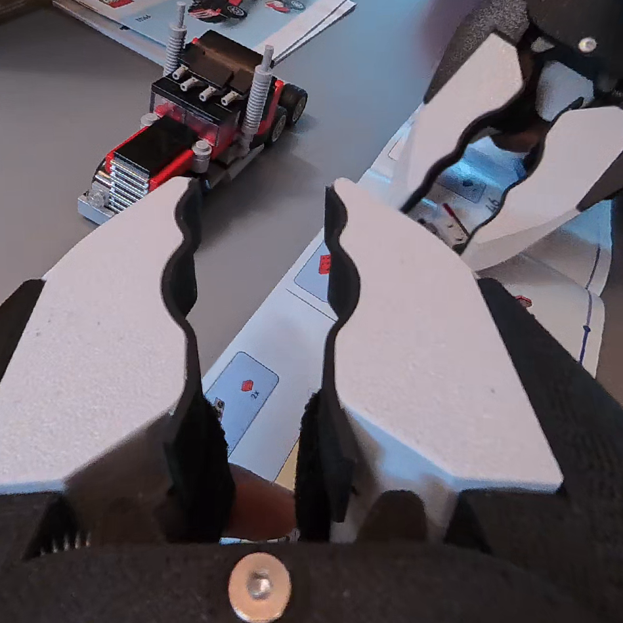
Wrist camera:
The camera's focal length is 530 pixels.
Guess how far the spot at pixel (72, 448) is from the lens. Approximately 6.7 centimeters.
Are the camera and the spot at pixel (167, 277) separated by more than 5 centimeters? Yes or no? yes
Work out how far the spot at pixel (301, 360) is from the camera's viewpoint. It's about 19.8 centimeters away.
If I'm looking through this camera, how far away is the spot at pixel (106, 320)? It's roughly 8.4 centimeters from the lens.
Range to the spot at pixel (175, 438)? Somewhere near 7.3 centimeters.
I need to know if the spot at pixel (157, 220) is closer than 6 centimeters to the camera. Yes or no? no
